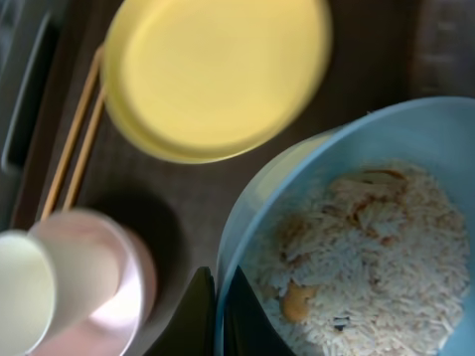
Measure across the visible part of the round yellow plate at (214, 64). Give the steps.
True size ≈ 18.2 cm
Edges: (101, 80), (320, 80)
Apparent size = 320 - 101 = 219 px
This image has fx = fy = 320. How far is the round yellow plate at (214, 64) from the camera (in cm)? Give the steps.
Depth = focal length · true size / apparent size = 320 · 18.2 / 219 = 26.6 cm
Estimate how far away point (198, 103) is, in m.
0.268
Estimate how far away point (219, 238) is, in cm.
25.5
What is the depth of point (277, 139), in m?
0.250
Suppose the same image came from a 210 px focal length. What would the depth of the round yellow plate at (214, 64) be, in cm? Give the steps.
Depth = focal length · true size / apparent size = 210 · 18.2 / 219 = 17.5 cm
